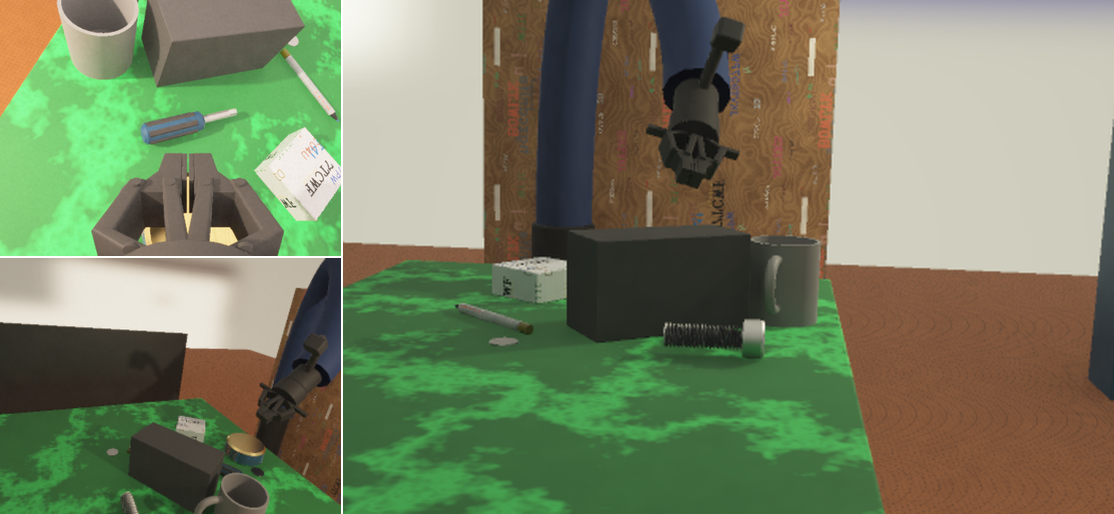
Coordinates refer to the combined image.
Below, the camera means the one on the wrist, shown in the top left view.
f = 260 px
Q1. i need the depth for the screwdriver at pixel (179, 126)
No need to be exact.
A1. Depth: 25cm.

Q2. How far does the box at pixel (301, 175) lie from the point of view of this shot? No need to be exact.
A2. The depth is 26cm.

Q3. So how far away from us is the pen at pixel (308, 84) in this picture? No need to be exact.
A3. Its depth is about 33cm.

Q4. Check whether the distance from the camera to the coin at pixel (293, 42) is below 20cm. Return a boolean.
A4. False

